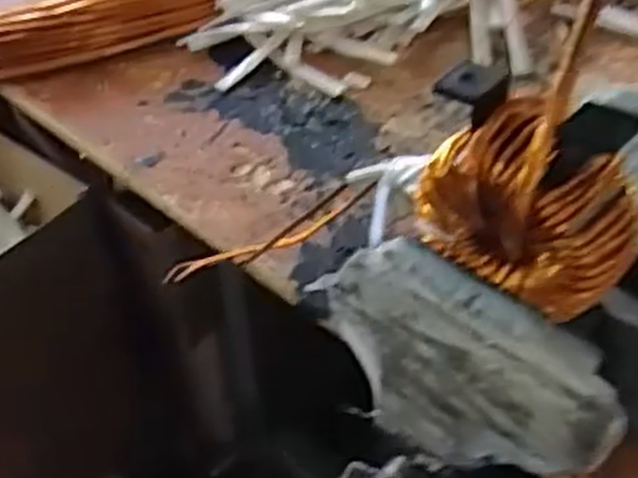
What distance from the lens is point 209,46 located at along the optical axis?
0.655 m

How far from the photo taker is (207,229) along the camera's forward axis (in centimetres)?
53.8

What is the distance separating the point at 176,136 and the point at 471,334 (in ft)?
1.073

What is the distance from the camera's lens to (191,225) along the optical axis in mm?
545

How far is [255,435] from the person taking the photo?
1.274 meters

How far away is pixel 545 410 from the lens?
30.1cm

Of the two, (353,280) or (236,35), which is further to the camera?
(236,35)

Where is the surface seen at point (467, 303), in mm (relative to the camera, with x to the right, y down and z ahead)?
(52, 22, 324)

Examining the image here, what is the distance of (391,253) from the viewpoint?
34.0 cm

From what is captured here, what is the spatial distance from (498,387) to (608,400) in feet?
0.110

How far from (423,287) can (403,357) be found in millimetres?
27

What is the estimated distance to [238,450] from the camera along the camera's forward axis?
1286mm

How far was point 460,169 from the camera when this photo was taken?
0.315 m

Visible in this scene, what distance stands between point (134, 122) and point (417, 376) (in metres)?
0.360

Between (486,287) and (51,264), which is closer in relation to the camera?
(486,287)

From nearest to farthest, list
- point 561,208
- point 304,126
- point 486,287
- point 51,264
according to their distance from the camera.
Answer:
point 561,208 < point 486,287 < point 304,126 < point 51,264

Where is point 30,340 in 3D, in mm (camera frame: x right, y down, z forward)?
(-289, 102, 866)

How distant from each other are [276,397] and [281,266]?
2.528 feet

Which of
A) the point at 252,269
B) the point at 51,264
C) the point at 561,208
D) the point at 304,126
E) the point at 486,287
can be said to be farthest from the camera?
the point at 51,264

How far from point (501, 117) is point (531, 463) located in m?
0.117

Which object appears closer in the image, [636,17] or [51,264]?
[636,17]

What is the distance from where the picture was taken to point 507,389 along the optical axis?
1.009 feet

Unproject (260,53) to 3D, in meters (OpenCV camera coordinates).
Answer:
(-0.043, -0.137, 0.643)
